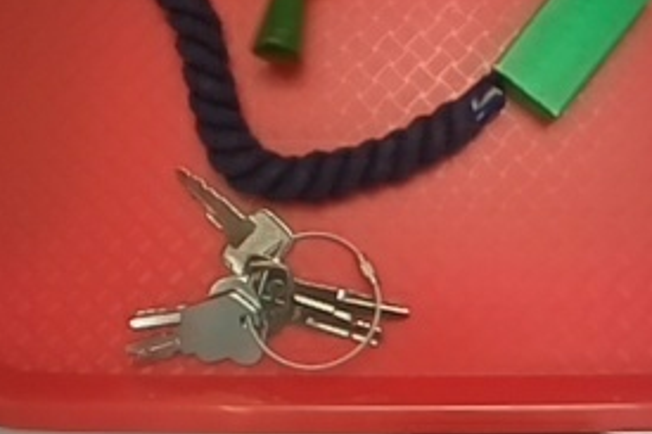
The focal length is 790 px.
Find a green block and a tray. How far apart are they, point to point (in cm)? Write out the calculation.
Green block: pixel (577, 32), depth ≈ 27.8 cm
Tray: pixel (437, 390), depth ≈ 27.3 cm
Difference across the image ≈ 13.6 cm
Depth difference = 27.8 − 27.3 = 0.5 cm
Distance = √(difference across the image² + depth difference²) = √(13.6² + 0.5²) = 13.6 cm
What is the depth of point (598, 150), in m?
0.288
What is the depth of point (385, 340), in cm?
28.0
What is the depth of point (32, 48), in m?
0.285
